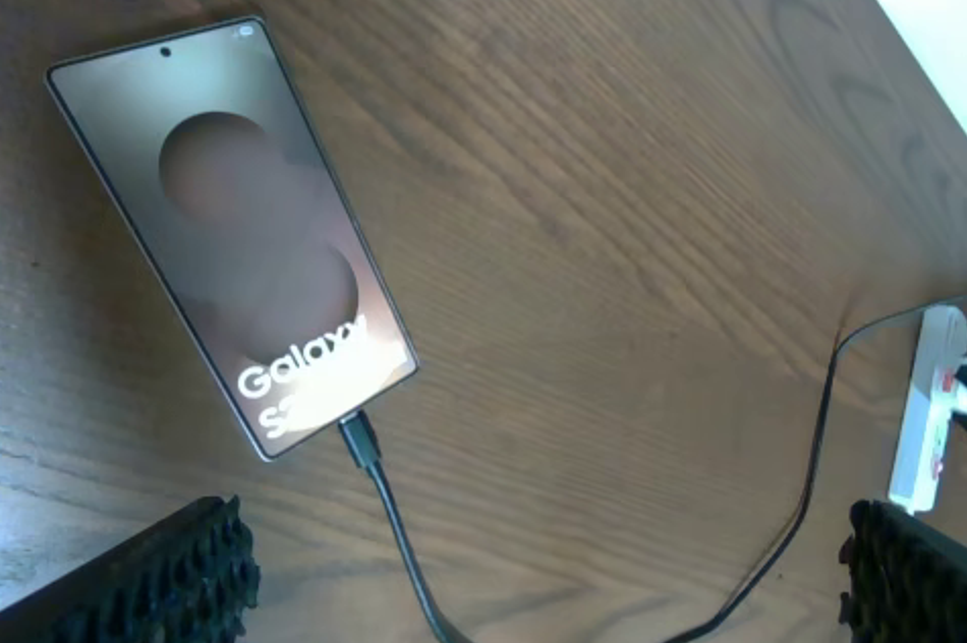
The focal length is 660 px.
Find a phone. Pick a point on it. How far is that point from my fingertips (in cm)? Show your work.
Where the fingertips would meet: pixel (555, 538), depth: about 9.5 cm
Phone: pixel (178, 102), depth: about 23.9 cm
Ahead = object depth - fingertip depth = 23.9 - 9.5 = 14.4 cm
Right of the fingertips: about -13.9 cm
Down from the fingertips: about -10.7 cm
Total distance = sqrt(ahead^2 + right^2 + down^2) = sqrt(14.4^2 + (-13.9)^2 + (-10.7)^2) = 22.7 cm
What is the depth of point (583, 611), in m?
0.393
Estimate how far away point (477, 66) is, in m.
0.330
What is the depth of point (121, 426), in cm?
23.9
